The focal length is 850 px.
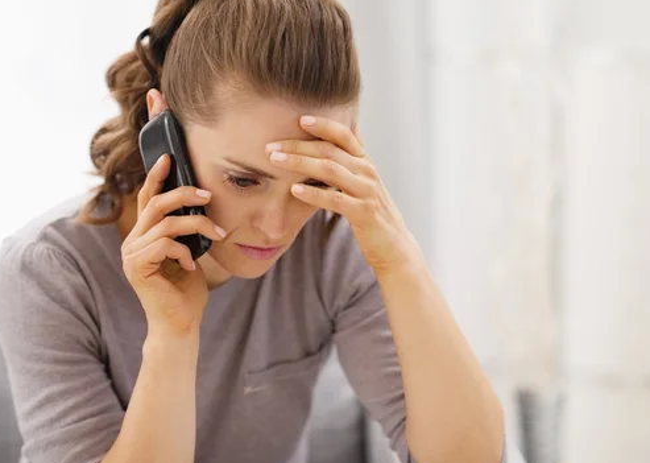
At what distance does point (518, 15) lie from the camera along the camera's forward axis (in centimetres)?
175

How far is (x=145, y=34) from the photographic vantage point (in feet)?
3.40

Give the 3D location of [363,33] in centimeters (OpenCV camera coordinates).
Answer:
(8, -42, 177)

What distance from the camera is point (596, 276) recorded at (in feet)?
6.22

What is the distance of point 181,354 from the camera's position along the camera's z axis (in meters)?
1.02

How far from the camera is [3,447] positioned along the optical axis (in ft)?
4.71

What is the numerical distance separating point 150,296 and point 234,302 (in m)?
0.21

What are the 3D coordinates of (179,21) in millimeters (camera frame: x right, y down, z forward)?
(-174, -252, 1015)

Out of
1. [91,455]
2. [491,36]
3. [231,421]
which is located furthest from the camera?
[491,36]

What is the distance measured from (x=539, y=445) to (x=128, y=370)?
1.09 meters

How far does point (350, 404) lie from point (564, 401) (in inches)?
27.4

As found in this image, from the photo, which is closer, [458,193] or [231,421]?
[231,421]

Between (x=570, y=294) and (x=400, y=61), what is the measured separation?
0.66m

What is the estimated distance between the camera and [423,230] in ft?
6.06

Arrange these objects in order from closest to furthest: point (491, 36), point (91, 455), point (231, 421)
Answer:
1. point (91, 455)
2. point (231, 421)
3. point (491, 36)

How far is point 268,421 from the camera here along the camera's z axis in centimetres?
123

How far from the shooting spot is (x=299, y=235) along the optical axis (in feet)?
4.08

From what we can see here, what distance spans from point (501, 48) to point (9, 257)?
3.67 ft

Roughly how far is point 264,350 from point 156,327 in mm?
236

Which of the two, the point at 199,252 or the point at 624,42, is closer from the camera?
the point at 199,252

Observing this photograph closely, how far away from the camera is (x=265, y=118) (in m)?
0.93

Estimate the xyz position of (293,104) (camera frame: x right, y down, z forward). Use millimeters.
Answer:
(-35, -140, 935)

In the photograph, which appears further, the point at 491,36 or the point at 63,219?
the point at 491,36
